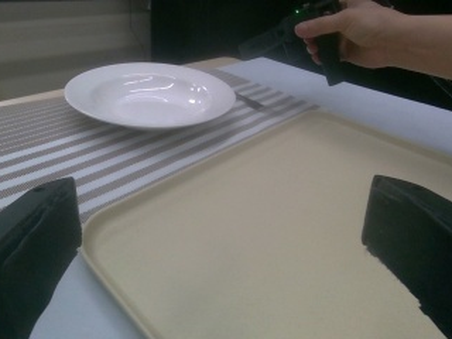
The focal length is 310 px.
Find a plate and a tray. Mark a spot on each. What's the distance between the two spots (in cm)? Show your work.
Plate: pixel (143, 95), depth ≈ 44.1 cm
Tray: pixel (226, 256), depth ≈ 22.3 cm
Offset across the image ≈ 19.4 cm
Depth offset = 44.1 - 22.3 = 21.8 cm
Total distance = √(offset across the image² + depth offset²) = √(19.4² + 21.8²) = 29.2 cm
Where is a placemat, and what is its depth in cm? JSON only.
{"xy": [23, 144], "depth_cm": 32.6}
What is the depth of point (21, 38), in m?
1.330
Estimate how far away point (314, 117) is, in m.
0.429
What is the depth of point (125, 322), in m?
0.180
